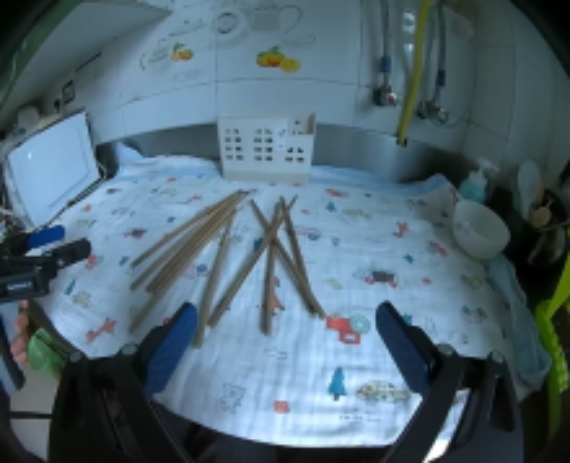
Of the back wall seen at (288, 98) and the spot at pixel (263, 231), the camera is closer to the spot at pixel (263, 231).
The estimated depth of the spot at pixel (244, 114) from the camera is 18.0 inches.
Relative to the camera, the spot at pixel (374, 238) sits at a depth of 12.3 inches.
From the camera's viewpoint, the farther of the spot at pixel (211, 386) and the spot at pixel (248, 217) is the spot at pixel (248, 217).
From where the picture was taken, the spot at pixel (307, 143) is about 15.3 inches away.
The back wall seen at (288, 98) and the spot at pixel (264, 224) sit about 12.7 inches from each other.
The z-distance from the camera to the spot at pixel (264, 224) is 12.7 inches.
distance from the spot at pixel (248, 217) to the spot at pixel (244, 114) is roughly 11.6 inches
